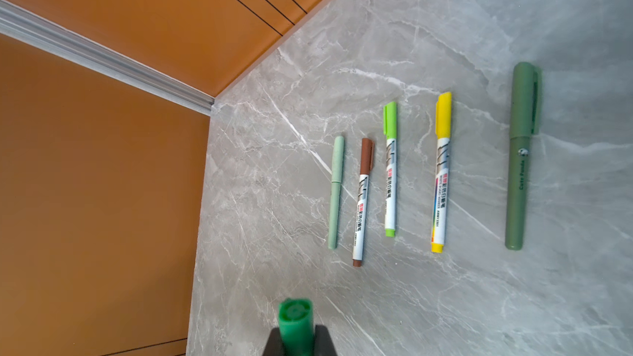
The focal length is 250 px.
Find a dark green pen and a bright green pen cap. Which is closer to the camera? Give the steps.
Dark green pen: at (527, 74), depth ≈ 19.4 cm
Bright green pen cap: at (294, 316), depth ≈ 8.6 cm
Compare the depths: 8.6 < 19.4
Answer: bright green pen cap
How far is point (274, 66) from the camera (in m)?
0.495
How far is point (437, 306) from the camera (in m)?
0.225
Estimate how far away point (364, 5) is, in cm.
34.5
